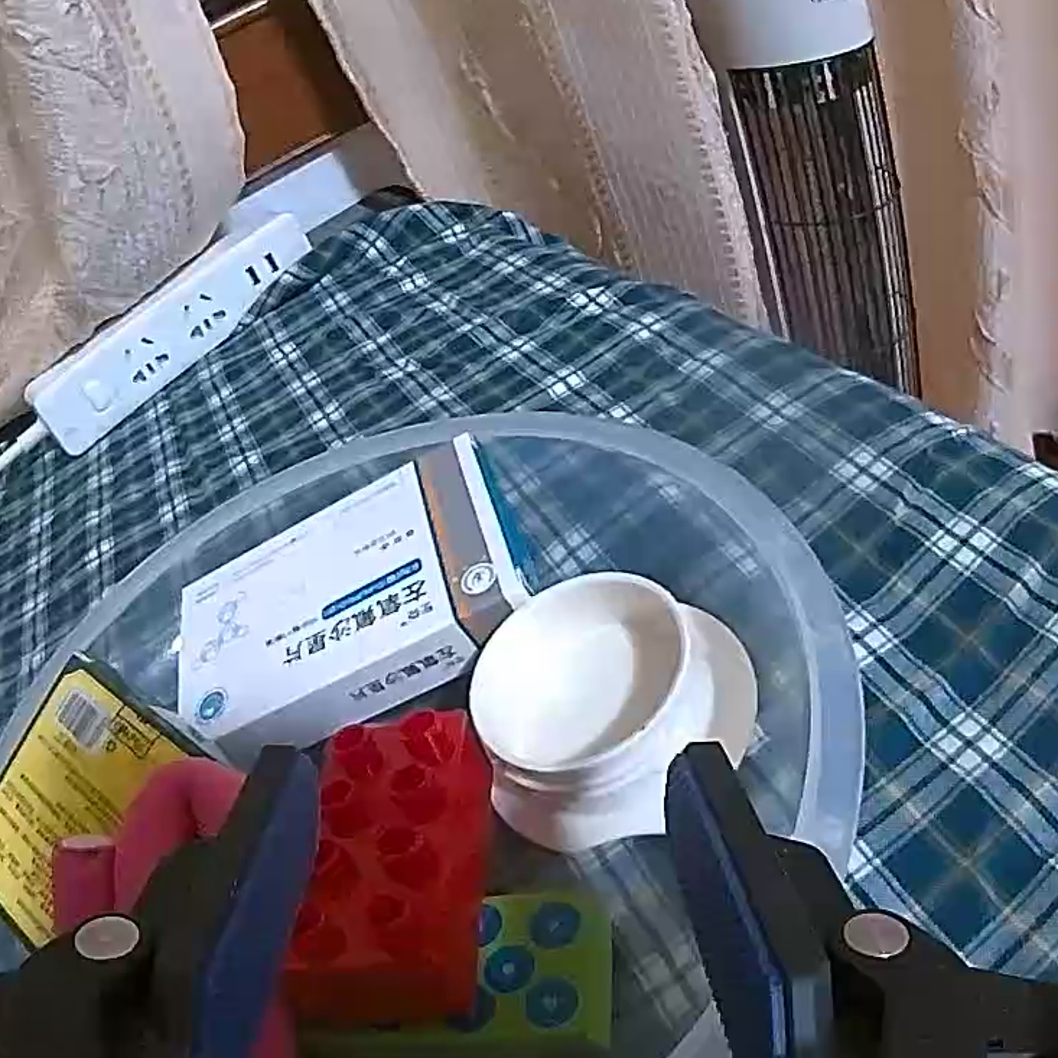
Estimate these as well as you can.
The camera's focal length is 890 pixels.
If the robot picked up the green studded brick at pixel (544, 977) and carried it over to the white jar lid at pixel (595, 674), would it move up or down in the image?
up
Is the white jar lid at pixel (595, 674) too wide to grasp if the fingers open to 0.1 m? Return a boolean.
false
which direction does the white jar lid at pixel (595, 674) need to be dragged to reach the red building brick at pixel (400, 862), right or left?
left
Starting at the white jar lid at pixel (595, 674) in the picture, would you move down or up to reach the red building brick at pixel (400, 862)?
down
